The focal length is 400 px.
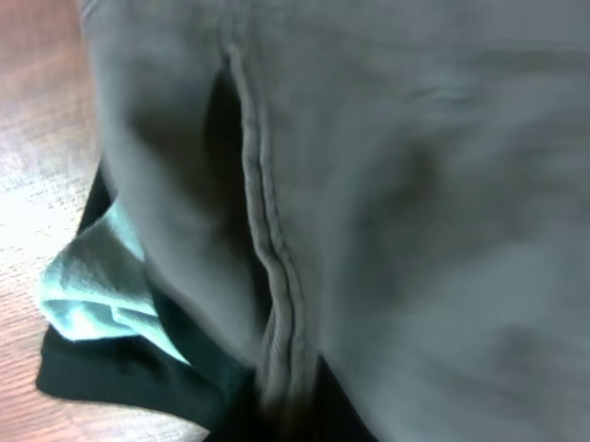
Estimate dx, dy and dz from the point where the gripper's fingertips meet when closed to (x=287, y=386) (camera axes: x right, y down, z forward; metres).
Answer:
(0.000, -0.003, -0.020)

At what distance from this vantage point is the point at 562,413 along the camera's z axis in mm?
174

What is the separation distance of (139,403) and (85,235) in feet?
0.220

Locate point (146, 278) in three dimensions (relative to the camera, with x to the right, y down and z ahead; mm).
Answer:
(-46, 18, 122)

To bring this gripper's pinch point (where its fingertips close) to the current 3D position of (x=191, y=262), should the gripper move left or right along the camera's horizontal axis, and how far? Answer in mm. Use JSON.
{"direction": "left", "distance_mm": 29}

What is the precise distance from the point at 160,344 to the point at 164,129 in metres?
0.068

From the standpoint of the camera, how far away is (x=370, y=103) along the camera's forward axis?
0.448 feet

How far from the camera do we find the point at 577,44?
0.129m

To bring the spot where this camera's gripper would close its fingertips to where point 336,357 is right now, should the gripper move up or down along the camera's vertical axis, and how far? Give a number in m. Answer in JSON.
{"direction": "down", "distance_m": 0.021}

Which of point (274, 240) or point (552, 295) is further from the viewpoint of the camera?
point (552, 295)

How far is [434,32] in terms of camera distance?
0.128 meters

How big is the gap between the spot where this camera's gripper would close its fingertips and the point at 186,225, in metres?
0.051

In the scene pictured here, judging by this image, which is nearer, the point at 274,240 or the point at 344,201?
the point at 274,240

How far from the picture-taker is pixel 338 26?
5.03 inches

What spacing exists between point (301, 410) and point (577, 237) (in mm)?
136

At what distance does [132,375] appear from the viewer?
0.144 metres

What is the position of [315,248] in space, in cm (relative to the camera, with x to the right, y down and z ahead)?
(0.7, 1.0, 14.4)

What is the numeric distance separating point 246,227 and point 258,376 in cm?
5.3

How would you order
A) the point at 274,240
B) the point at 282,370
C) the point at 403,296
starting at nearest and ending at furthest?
the point at 282,370 < the point at 274,240 < the point at 403,296

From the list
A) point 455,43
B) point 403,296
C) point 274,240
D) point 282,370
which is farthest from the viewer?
point 403,296

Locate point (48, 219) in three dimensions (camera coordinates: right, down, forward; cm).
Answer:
(-9.0, -0.1, 14.3)

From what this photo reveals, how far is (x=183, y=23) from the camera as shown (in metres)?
0.124

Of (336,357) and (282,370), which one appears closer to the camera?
(282,370)

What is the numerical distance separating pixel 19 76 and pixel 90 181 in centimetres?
4.1

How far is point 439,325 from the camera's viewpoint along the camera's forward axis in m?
0.161

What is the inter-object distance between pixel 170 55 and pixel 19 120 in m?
0.060

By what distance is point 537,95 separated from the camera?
0.446 feet
